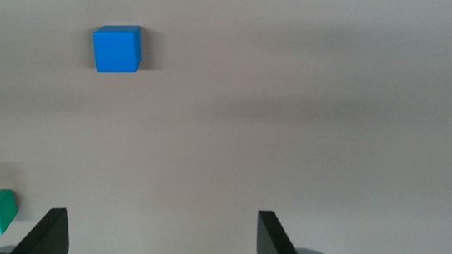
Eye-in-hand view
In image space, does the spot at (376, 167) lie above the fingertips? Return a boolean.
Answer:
true
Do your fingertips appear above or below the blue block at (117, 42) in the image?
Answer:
below
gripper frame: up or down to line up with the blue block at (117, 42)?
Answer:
up
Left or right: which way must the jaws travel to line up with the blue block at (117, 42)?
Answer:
left
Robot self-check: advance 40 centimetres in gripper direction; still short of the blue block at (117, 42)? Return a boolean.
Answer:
false
